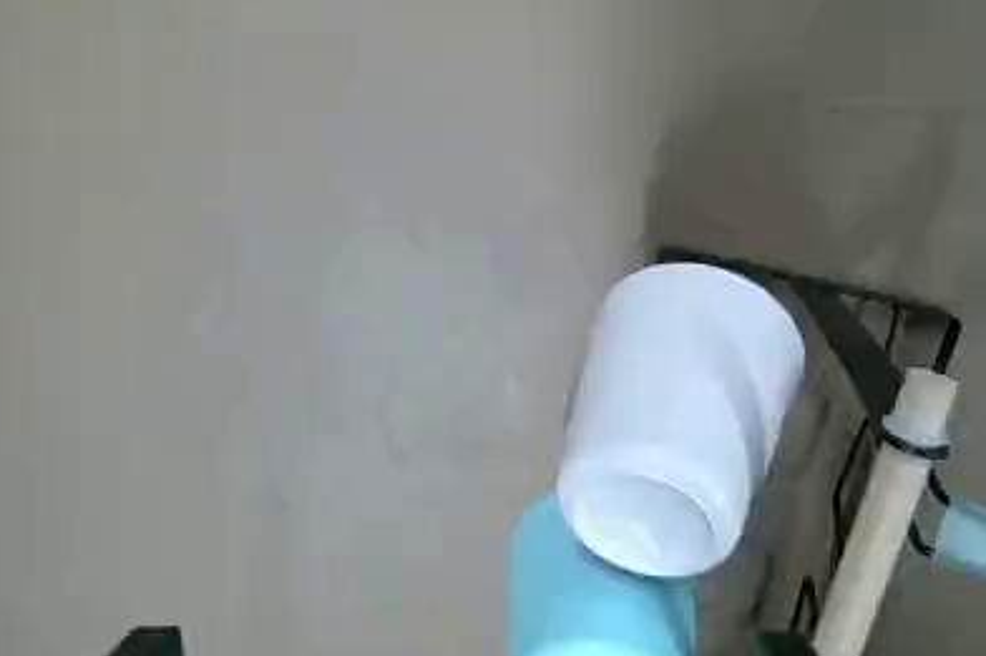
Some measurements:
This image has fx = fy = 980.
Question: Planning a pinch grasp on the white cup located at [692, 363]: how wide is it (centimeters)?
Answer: 6.6 centimetres

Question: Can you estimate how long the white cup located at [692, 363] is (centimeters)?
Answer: 10.6 centimetres

